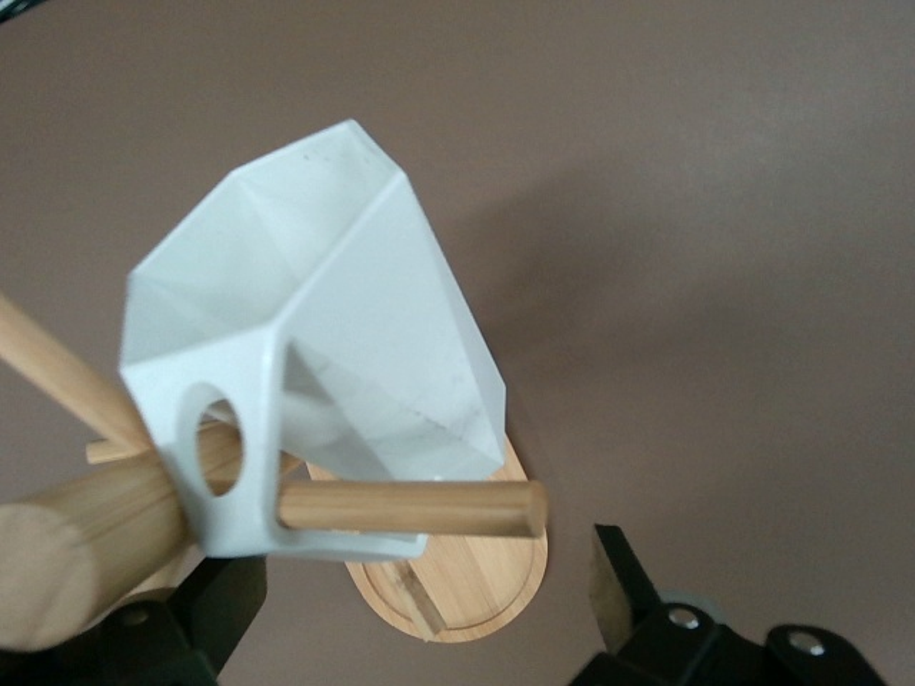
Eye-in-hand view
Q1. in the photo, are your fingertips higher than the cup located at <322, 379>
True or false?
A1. False.

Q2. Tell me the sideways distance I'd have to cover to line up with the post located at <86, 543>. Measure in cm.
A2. 5.5 cm left to line up with the post located at <86, 543>.

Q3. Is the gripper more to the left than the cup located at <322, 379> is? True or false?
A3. False.

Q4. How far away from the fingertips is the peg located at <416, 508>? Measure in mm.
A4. The peg located at <416, 508> is 69 mm away.

